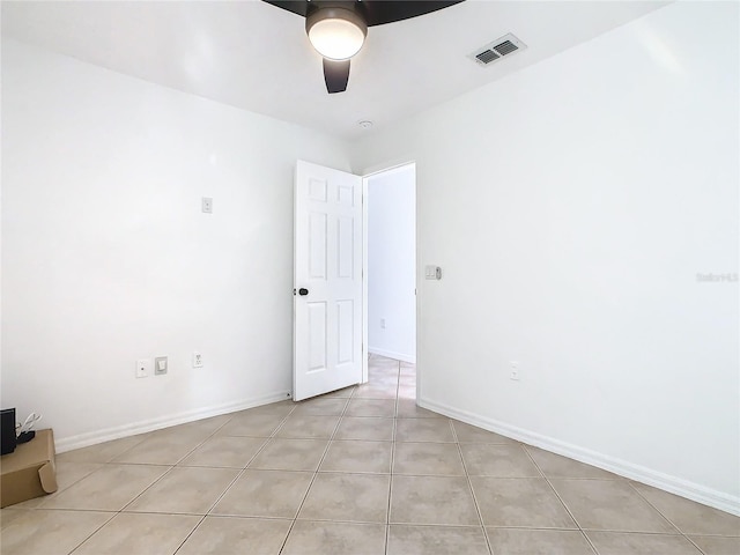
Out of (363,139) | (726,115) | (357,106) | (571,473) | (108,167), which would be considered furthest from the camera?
(363,139)

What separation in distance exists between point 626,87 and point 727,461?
188 centimetres

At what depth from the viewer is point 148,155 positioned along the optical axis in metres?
2.47

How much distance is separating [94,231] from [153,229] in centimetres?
33

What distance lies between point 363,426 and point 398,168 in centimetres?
215

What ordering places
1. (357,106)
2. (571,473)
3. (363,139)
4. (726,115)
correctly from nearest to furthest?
(726,115)
(571,473)
(357,106)
(363,139)

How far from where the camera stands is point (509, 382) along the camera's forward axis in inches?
94.3

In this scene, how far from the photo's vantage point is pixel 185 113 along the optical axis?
2625mm

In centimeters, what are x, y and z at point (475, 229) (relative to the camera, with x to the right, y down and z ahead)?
(76, -35, 260)

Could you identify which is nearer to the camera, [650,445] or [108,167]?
[650,445]

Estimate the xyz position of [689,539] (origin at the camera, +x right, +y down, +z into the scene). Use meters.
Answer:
(1.27, 1.04, 1.43)

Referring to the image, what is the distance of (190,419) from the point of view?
103 inches

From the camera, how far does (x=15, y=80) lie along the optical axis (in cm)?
204

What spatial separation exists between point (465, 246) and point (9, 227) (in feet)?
9.18

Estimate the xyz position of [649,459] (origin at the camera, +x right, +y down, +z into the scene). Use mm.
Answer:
(1419, 926, 1832)

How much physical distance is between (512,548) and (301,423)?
159 cm

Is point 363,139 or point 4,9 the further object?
point 363,139

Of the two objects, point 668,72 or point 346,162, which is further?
point 346,162

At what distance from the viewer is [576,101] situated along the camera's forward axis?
210 centimetres

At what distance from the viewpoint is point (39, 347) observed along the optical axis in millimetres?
2104

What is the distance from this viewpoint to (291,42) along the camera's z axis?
2039 millimetres

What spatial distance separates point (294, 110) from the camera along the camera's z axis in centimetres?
291

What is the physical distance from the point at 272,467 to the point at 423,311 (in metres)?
1.58
